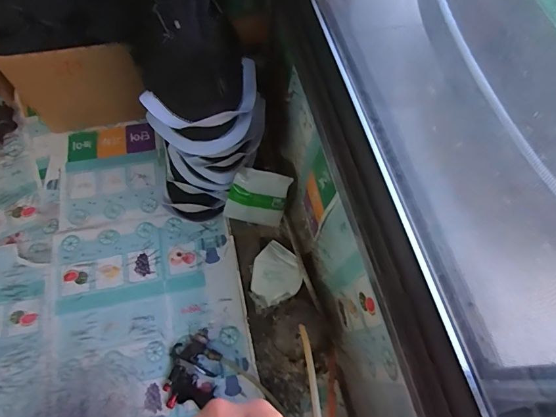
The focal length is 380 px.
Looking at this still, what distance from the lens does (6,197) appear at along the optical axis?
88.4 centimetres

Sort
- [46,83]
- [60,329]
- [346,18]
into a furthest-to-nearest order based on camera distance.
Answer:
1. [46,83]
2. [60,329]
3. [346,18]

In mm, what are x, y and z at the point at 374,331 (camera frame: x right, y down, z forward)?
(132, 170, 539)

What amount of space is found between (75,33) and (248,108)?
1.332 feet

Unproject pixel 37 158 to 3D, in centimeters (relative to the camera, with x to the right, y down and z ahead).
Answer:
(-59.8, -12.4, 91.1)

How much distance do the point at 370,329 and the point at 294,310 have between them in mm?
163

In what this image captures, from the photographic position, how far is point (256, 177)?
812mm

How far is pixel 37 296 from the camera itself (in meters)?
0.802

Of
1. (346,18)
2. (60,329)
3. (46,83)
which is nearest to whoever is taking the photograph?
(346,18)

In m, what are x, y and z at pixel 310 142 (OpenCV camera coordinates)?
(0.056, -0.118, 0.675)

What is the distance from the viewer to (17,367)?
73.4 centimetres

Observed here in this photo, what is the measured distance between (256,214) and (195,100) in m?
0.306

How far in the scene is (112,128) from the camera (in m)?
0.990

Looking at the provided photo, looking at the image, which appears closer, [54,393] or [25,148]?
[54,393]

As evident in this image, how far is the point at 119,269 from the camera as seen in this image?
82.0 centimetres

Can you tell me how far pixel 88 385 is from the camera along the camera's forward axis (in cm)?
73.5

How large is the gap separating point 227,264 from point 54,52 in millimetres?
560

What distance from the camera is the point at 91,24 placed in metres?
0.729

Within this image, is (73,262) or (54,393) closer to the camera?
(54,393)

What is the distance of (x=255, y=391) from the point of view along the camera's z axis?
73.8 centimetres

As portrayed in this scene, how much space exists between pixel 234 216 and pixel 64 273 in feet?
1.276

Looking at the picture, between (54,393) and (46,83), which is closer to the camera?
(54,393)

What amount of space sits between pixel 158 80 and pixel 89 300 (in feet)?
1.586
